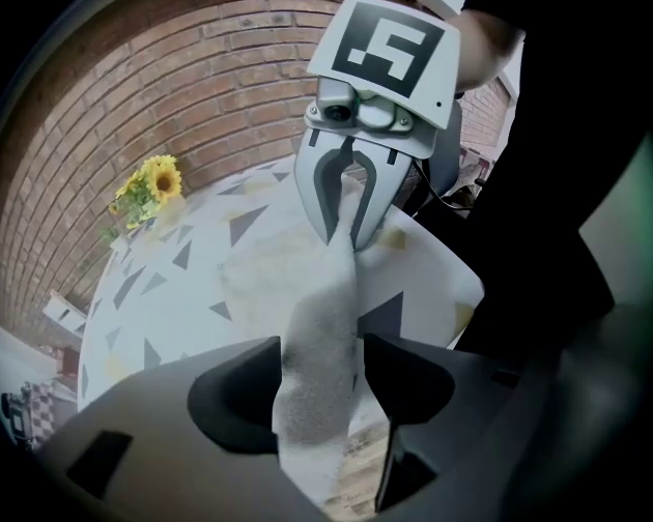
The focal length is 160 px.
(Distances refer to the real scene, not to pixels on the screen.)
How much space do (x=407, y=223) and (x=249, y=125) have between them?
50.7cm

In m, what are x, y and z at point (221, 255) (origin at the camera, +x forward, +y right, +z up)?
(0.213, -0.162, 0.009)

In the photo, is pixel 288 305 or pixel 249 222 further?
pixel 249 222

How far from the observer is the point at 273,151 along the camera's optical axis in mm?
437

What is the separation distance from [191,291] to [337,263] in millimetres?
206

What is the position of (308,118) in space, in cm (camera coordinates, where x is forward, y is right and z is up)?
(10.1, -1.4, 11.7)

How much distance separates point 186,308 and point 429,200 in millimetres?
902

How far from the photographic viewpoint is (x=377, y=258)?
19.0 cm

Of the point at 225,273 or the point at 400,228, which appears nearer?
the point at 225,273

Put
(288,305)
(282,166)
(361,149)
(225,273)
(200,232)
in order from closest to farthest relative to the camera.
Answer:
(361,149) → (288,305) → (225,273) → (200,232) → (282,166)

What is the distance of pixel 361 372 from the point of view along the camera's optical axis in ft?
0.363

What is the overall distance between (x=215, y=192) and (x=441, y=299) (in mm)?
553

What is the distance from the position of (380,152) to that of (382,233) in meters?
0.125

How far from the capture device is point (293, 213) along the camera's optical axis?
0.851ft

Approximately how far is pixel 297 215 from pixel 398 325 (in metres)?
0.217

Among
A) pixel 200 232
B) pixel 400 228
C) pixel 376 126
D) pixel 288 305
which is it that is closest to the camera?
pixel 376 126

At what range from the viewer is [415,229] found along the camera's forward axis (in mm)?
218

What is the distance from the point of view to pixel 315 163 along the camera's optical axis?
0.123 meters

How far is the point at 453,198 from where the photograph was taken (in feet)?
2.099

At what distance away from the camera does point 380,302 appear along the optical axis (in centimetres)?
15.4

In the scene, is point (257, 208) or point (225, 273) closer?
point (225, 273)

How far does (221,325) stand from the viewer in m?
0.147

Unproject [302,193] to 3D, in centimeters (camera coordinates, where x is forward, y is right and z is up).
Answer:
(13.9, -2.3, 6.4)
